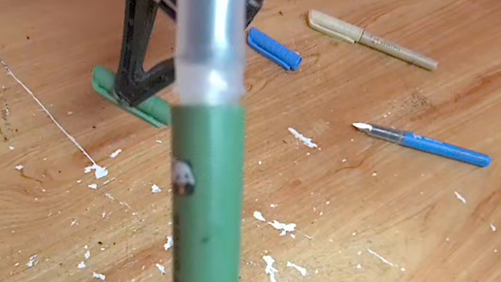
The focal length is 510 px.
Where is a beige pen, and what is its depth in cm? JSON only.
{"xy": [320, 20], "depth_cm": 52.0}
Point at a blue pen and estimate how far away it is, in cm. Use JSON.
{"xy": [385, 134], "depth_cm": 45.1}
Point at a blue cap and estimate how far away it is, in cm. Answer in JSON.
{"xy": [264, 39], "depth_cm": 48.6}
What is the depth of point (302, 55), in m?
0.50
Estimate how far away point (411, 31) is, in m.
0.55
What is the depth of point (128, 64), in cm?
30.6
